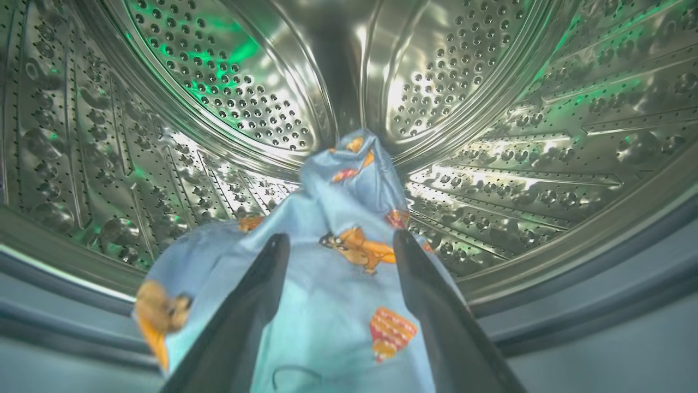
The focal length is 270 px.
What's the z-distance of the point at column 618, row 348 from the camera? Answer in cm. 10.0cm.
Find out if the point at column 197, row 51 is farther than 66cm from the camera No.
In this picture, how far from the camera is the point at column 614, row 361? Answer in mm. 99mm.
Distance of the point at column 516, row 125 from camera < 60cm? Yes.
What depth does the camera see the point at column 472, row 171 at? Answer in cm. 33.4cm.
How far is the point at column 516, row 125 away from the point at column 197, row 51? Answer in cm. 39.4cm.
